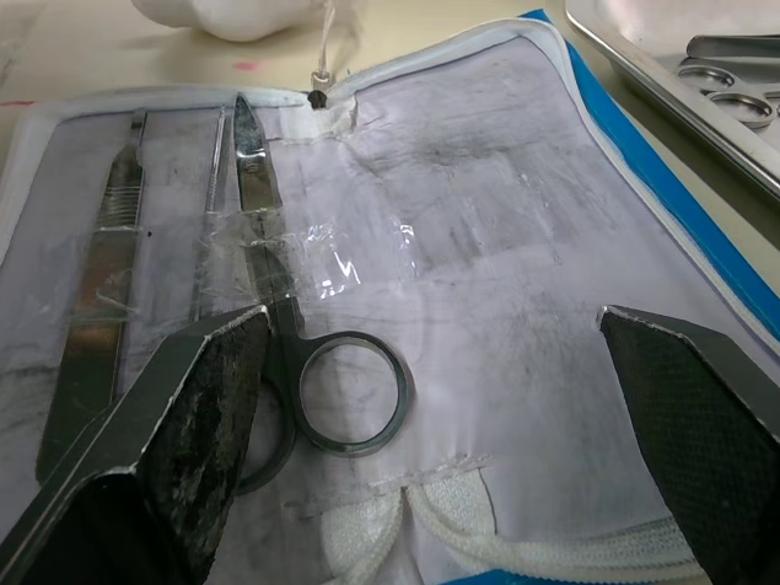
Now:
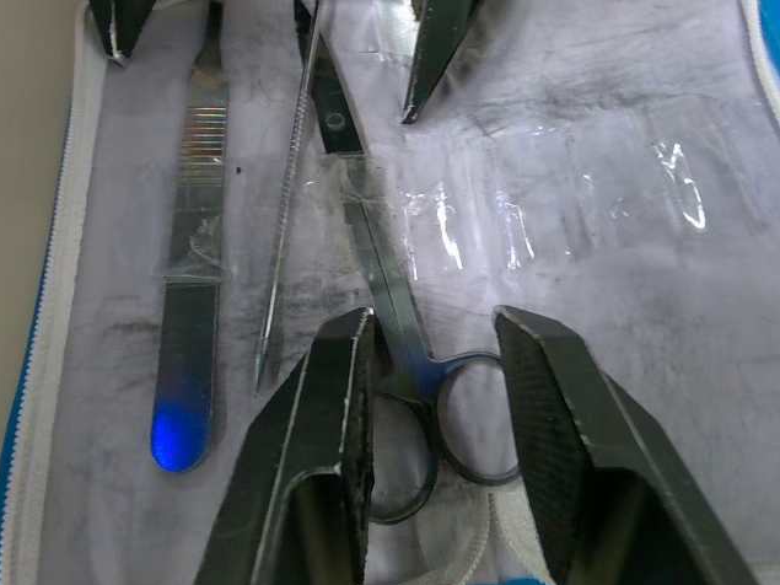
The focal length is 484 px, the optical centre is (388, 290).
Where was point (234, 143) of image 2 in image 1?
[147, 214]
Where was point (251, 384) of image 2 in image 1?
hidden
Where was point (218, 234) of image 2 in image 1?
[124, 283]
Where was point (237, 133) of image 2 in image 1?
[152, 206]
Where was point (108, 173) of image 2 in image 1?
[24, 247]
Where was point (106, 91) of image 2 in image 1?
[33, 186]
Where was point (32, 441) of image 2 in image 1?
out of view
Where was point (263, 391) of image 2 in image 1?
hidden
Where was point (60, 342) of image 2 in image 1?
out of view
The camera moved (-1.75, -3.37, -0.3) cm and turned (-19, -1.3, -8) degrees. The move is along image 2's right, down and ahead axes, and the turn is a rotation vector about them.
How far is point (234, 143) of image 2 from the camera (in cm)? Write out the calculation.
In image 1: (147, 214)
Lens distortion: small
With the camera's turn undone = (147, 214) rotated by (19, 1.3, 8) degrees = (157, -2)
Parallax in y = -2 − 143 = -145 px
Pixels from centre = -2 − 290 = -292 px
Depth = (focal length × move down − pixels from centre × move ahead) / parallax = (484 × (-3.37) − (-292) × (-0.3)) / (-145) = (-1631.08 − 87.6) / (-145) = -1718.68 / (-145) = 11.9 cm
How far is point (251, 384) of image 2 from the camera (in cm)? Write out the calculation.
In image 1: hidden, so can't triangulate
Depth by eye ≈ 9.9 cm
